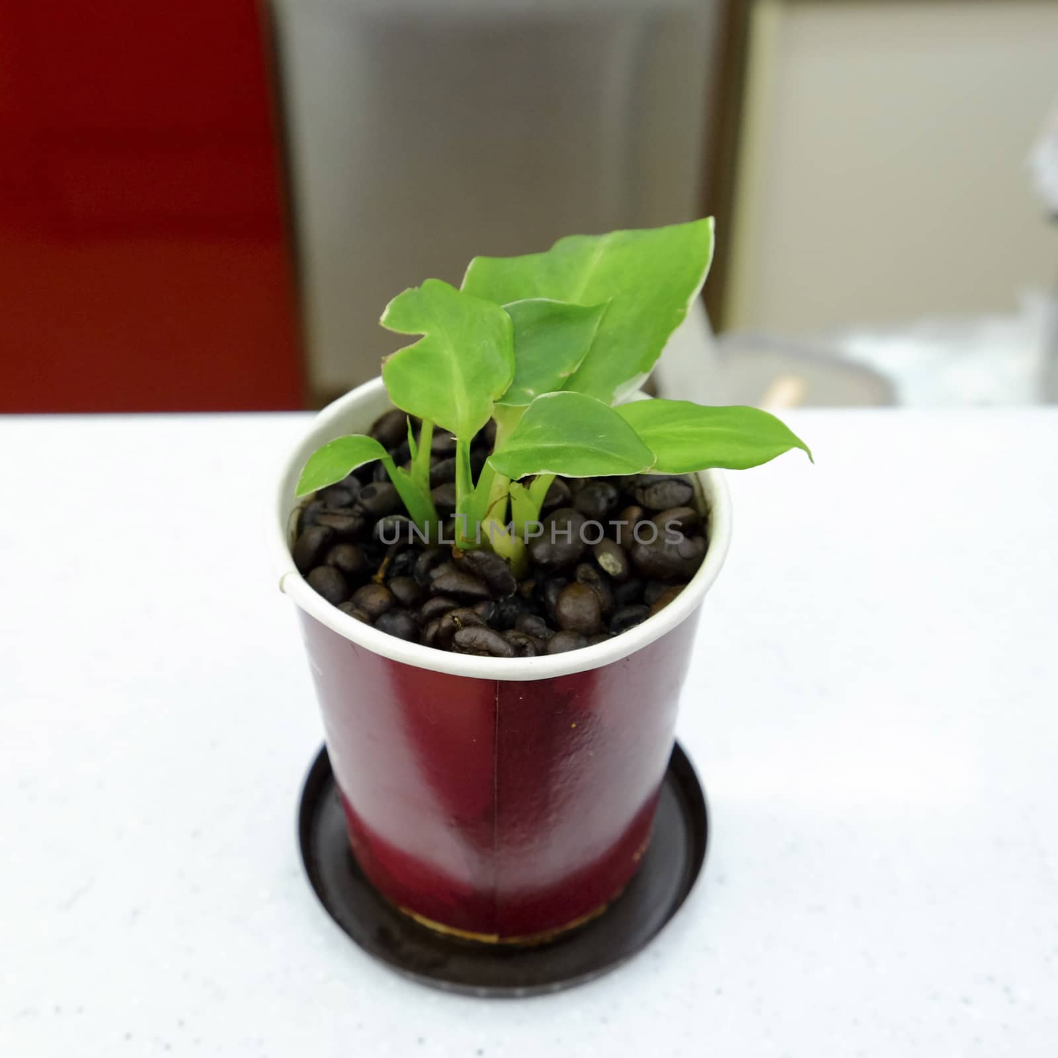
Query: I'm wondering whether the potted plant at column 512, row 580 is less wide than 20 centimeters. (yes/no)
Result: yes
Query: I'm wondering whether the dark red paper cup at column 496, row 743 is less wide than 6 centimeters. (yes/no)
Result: no
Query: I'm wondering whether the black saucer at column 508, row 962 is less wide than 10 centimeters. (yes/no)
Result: yes
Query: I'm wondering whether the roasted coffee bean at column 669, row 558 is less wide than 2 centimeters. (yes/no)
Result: yes
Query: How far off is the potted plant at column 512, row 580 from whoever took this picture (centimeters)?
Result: around 29.1 centimeters
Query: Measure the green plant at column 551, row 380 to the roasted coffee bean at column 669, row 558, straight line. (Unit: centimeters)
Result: around 4.0 centimeters
